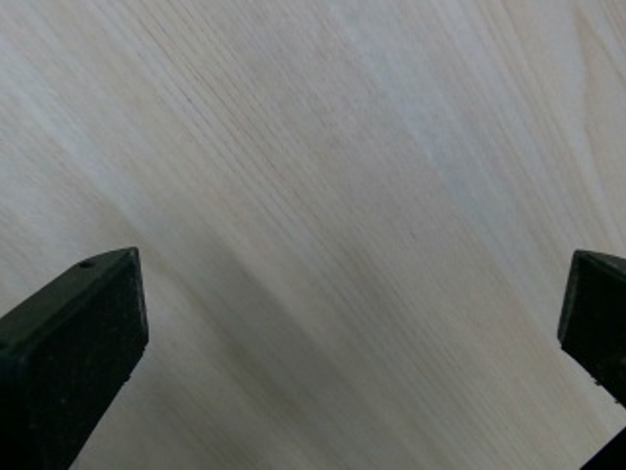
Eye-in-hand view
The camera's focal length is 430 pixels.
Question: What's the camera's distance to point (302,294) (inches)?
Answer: The camera is 5.2 in from point (302,294).

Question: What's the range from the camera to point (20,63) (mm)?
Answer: It's roughly 105 mm from the lens.

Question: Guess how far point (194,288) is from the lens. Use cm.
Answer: Close to 12.5 cm.

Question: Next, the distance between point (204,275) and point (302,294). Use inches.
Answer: Around 1.2 in.

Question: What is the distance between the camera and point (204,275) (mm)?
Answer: Its depth is about 125 mm.

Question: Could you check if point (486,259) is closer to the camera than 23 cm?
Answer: Yes

